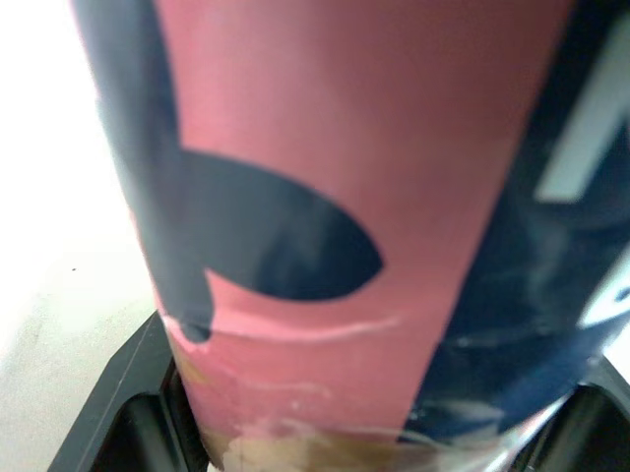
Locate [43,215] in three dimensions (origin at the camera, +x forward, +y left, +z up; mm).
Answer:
(124, 88, 6)

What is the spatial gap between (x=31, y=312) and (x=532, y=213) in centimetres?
13.1

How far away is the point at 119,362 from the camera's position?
0.065 meters

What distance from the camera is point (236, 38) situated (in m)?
0.036

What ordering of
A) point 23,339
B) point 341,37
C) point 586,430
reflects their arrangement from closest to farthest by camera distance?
point 341,37 → point 586,430 → point 23,339

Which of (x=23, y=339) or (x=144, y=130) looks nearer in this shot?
(x=144, y=130)

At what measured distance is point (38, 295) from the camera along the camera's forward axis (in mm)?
114

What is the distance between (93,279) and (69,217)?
2.4 cm

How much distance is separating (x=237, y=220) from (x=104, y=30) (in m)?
0.024

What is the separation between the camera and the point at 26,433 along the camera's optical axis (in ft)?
0.330

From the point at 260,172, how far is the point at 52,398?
10.5 centimetres

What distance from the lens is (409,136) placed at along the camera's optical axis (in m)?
0.037

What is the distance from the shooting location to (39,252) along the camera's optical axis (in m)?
0.119

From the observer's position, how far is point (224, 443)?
0.063 meters

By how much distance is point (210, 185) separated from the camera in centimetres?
4.3

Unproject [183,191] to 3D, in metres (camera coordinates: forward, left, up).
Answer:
(0.044, 0.015, 0.005)

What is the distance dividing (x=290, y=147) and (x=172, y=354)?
0.046 metres

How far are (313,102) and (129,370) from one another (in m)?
0.054

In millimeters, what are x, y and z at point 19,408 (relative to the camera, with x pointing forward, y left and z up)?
(103, 80, -47)

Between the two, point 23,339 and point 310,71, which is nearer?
point 310,71

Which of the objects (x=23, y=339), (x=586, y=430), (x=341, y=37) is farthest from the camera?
(x=23, y=339)

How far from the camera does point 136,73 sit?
40mm

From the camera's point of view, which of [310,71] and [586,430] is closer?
[310,71]
